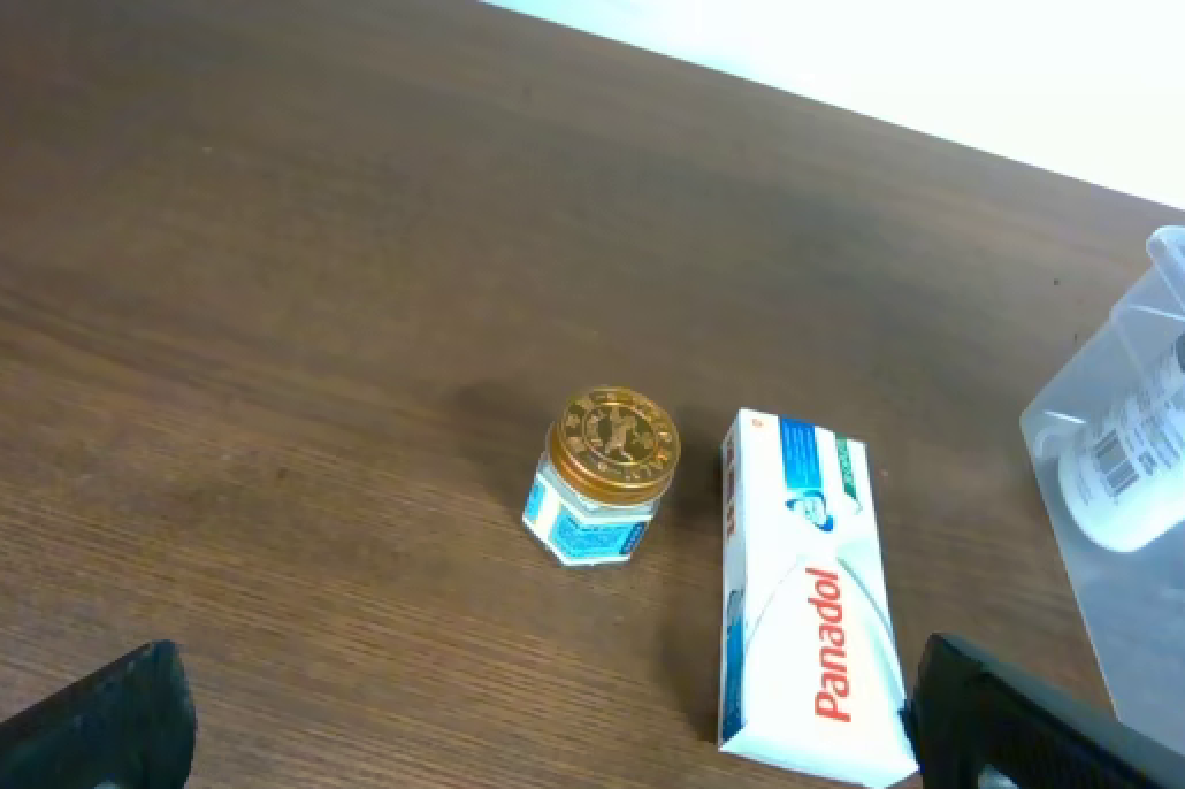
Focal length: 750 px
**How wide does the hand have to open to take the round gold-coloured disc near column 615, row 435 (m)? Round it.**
About 0.04m

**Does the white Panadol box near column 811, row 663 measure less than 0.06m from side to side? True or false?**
True

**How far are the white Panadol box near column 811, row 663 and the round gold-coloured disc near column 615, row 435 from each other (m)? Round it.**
About 0.09m

